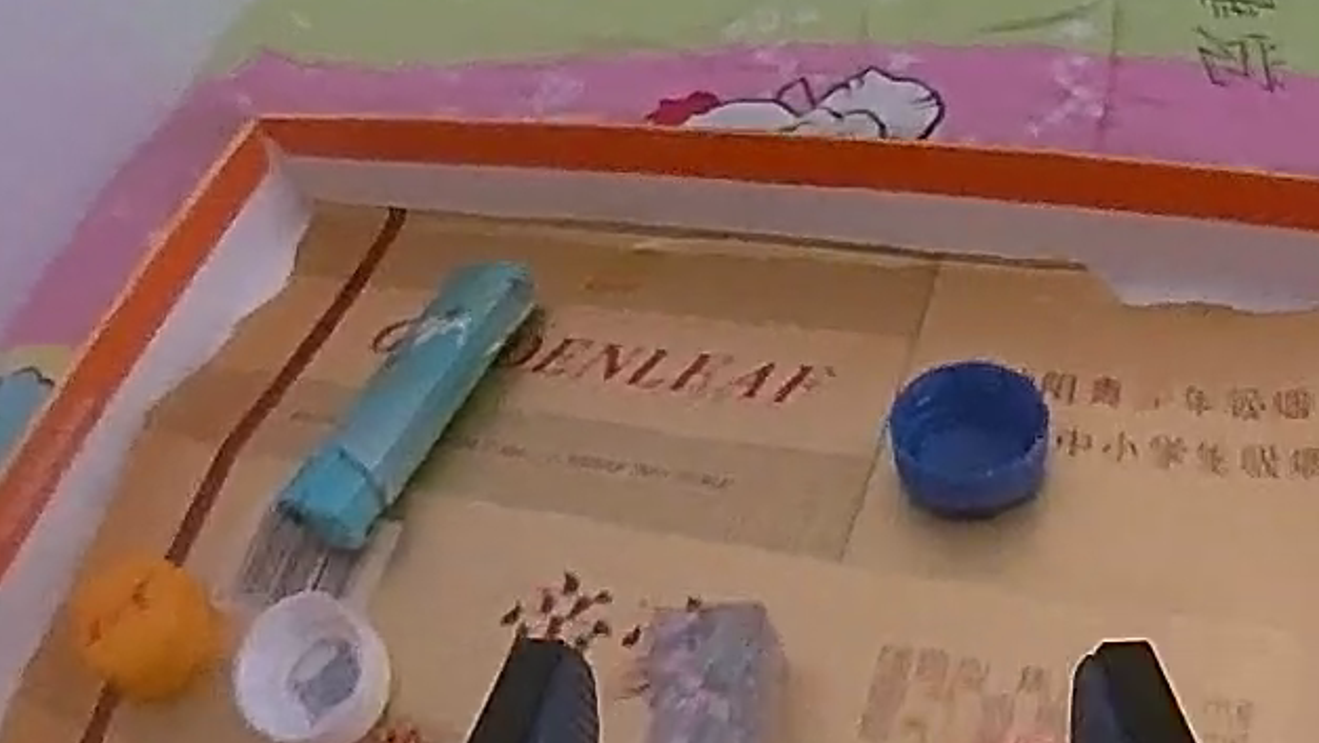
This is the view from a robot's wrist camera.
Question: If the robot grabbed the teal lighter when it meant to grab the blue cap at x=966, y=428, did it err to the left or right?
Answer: left

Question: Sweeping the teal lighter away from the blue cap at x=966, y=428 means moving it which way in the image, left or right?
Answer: left

